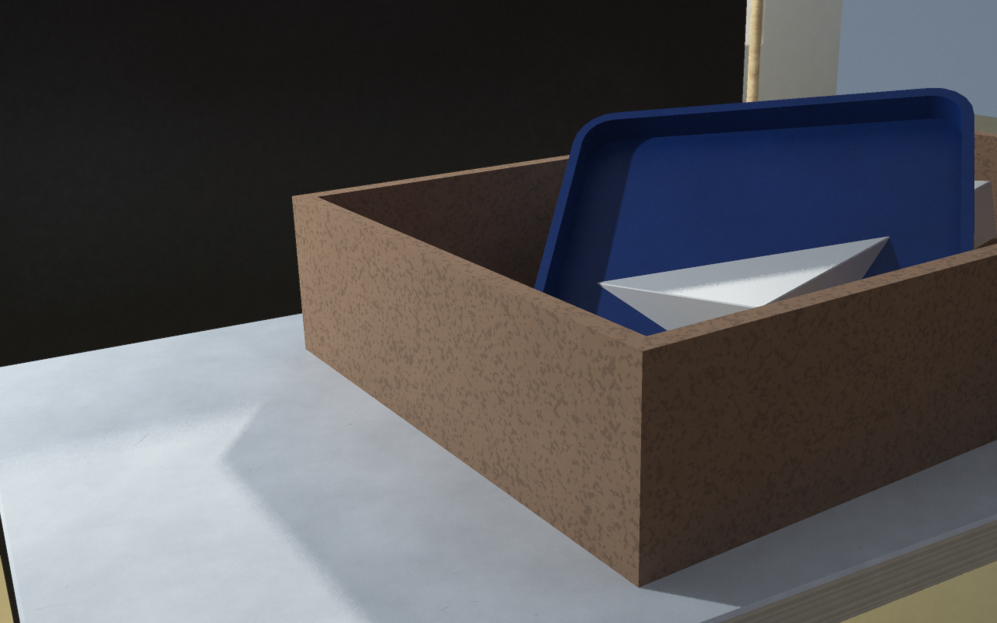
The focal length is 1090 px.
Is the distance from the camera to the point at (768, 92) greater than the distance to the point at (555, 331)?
Yes
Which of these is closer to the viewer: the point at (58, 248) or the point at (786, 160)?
The point at (786, 160)
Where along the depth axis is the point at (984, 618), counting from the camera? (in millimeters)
1558 millimeters
